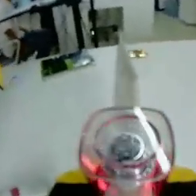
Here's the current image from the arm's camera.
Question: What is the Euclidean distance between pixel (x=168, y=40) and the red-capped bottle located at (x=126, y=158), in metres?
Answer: about 2.617 metres

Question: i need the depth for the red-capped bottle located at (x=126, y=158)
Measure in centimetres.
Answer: about 6.6 centimetres

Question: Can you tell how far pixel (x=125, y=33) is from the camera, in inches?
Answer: about 73.6 inches

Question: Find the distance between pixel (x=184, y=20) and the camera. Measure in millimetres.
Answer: about 2898 millimetres

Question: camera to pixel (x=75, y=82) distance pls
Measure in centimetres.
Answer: about 40.6 centimetres

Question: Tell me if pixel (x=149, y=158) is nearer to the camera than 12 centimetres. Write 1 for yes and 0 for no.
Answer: 1

